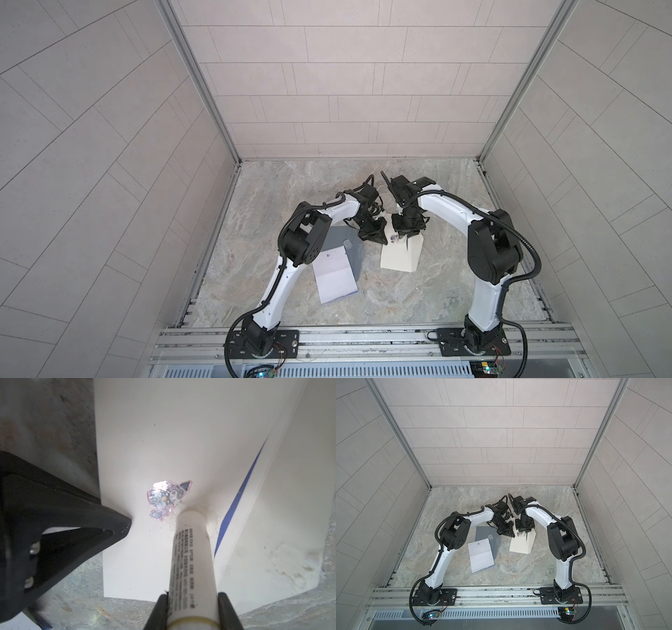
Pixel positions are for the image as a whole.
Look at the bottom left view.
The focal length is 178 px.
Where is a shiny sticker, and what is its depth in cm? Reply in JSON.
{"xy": [167, 499], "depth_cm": 13.2}
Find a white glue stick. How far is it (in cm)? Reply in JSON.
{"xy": [191, 551], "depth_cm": 9.8}
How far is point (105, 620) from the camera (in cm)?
21.3
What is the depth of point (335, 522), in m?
0.138
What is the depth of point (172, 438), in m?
0.111
